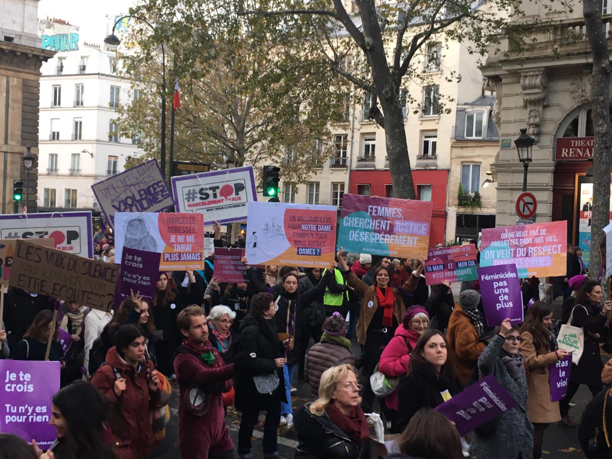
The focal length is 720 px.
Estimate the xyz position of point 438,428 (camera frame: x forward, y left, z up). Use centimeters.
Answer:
(317, -58, -88)

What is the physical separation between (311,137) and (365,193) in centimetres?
1399

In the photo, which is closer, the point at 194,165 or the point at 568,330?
the point at 568,330

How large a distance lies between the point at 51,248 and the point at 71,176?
2367 inches

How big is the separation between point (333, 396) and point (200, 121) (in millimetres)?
29182

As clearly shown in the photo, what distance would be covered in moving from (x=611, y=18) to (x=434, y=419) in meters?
18.0

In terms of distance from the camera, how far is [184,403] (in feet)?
16.4

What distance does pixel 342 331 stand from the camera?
6359 millimetres

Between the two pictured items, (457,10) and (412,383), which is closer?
(412,383)

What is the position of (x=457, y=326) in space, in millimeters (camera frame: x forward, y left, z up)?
(6492, -1361, -876)

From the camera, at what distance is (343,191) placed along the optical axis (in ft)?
146

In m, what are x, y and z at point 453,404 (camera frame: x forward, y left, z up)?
(4.32, -0.88, -1.05)

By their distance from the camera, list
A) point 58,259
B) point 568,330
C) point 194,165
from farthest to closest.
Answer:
point 194,165 → point 568,330 → point 58,259

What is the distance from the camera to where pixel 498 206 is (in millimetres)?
20891

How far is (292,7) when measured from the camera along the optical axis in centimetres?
1717

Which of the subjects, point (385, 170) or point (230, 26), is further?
point (385, 170)

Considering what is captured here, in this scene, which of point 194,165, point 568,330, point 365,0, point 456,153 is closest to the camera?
point 568,330

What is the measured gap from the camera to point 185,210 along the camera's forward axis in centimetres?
1000

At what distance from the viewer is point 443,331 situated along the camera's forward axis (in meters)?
9.09

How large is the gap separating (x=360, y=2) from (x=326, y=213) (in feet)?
28.5

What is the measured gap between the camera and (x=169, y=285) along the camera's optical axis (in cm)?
870

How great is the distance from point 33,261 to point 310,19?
1304 cm

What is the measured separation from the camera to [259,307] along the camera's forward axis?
20.3 feet
